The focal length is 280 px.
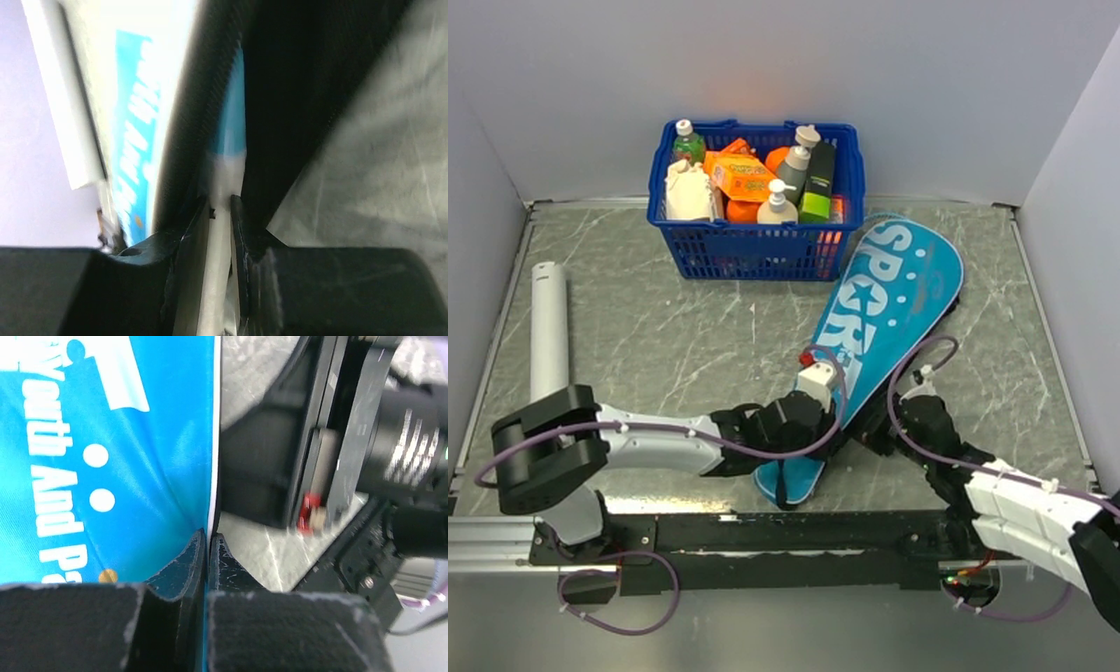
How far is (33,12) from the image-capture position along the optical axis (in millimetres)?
551

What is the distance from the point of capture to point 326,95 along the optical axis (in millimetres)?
118

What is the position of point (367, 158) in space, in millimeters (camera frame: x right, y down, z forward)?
(55, -3, 109)

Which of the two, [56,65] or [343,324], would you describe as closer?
[343,324]

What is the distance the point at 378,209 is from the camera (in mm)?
110

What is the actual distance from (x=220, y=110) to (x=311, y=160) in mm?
50

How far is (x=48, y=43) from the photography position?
1.812ft

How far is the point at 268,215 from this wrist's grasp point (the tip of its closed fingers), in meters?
0.033

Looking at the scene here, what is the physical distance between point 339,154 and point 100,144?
1.731 ft

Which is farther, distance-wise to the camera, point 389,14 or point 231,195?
point 231,195

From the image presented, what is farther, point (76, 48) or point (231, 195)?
point (76, 48)

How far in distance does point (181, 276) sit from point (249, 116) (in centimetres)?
9.4

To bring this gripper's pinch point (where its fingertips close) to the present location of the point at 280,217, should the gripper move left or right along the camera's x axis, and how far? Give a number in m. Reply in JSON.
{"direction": "right", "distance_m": 0.035}

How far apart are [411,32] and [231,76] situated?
6.5 centimetres

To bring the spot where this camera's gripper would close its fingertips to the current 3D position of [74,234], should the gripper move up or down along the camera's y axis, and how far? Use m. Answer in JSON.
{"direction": "down", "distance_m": 0.162}

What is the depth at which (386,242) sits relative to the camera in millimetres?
110

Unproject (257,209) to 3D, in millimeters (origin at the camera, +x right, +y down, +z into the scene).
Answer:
(17, 25, 161)

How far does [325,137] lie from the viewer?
0.123 metres

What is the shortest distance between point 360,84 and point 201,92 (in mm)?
63

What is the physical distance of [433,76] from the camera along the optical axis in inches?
3.40

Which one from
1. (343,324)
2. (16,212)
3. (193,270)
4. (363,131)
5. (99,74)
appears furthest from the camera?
(16,212)

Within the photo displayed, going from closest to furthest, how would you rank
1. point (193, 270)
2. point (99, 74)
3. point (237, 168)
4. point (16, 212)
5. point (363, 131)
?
point (193, 270), point (363, 131), point (237, 168), point (99, 74), point (16, 212)

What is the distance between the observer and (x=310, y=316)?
2.9 cm

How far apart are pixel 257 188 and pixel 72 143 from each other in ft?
1.674

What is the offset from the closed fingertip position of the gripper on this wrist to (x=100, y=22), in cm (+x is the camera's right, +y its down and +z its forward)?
(-17.2, -21.9, 22.8)

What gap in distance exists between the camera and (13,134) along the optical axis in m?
0.646

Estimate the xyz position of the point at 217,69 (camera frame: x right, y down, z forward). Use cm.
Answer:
(-0.5, -4.0, 11.1)
